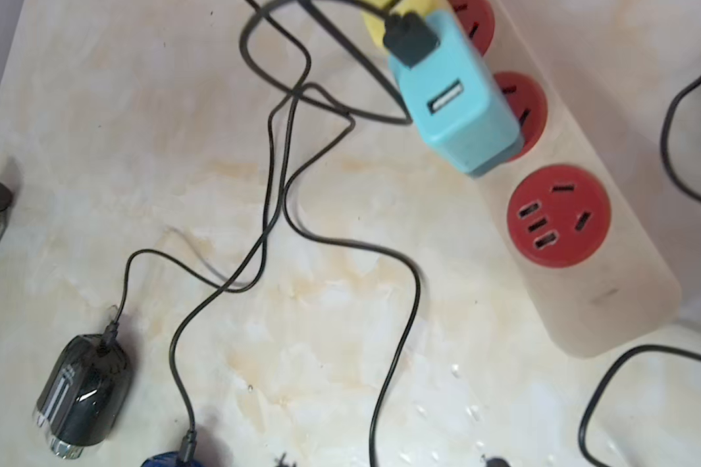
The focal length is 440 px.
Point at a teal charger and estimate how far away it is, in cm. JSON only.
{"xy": [465, 119], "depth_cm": 13.8}
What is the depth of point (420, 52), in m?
0.142
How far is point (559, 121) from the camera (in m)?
0.174
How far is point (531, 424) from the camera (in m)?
0.191
